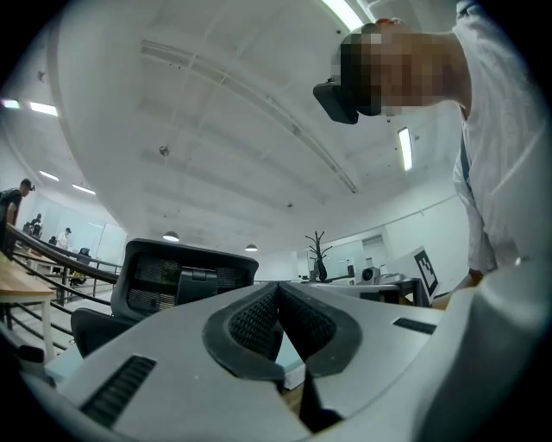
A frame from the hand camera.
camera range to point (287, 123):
8.8ft
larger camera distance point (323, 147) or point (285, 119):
Point (323, 147)
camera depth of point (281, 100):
7.1ft
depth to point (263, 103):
7.2ft
